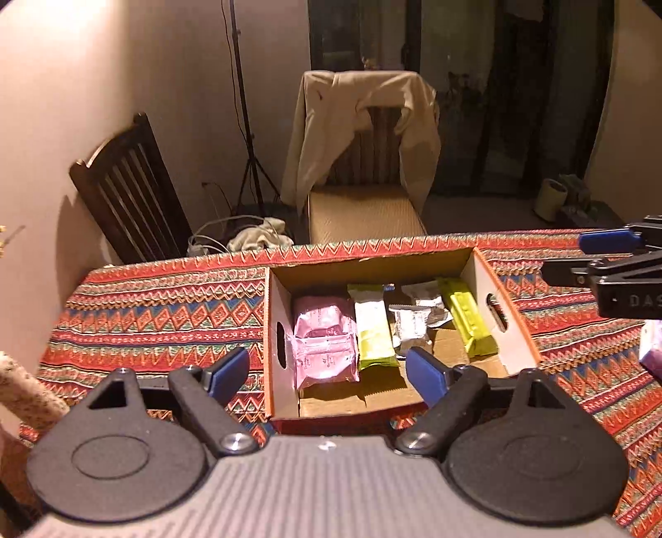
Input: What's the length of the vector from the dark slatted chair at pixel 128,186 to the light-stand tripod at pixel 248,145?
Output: It comes to 0.880m.
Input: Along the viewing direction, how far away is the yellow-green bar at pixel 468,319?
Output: About 0.410m from the camera.
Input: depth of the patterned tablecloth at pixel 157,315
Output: It's about 0.463m away.
